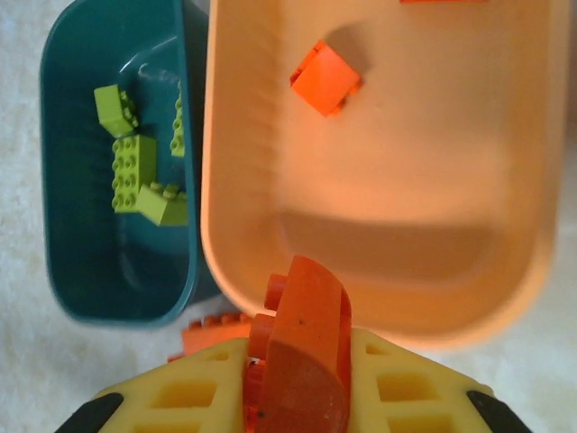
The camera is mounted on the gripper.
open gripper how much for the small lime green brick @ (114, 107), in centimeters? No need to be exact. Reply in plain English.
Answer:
The real-world width of the small lime green brick @ (114, 107) is close to 3 cm.
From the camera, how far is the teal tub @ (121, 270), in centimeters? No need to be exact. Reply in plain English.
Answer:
The camera is separated from the teal tub @ (121, 270) by 32 cm.
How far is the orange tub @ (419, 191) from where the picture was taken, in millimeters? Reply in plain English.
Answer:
The orange tub @ (419, 191) lies at roughly 204 mm from the camera.
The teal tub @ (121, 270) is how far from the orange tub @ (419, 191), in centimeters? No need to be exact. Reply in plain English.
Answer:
The 3D distance between the orange tub @ (419, 191) and the teal tub @ (121, 270) comes to 26 cm.
